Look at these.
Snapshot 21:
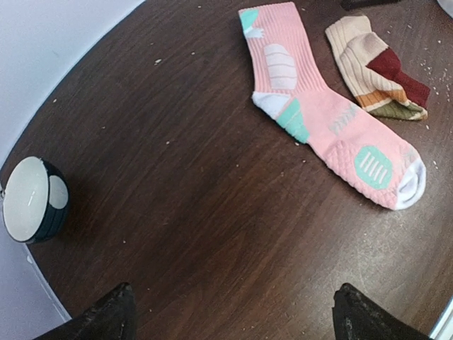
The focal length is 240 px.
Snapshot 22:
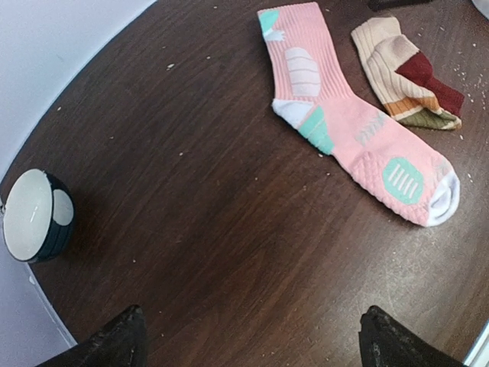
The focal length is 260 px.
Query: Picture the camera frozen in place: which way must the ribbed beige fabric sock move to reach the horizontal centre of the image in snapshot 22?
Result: Left.
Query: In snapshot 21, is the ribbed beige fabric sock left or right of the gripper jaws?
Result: Right.
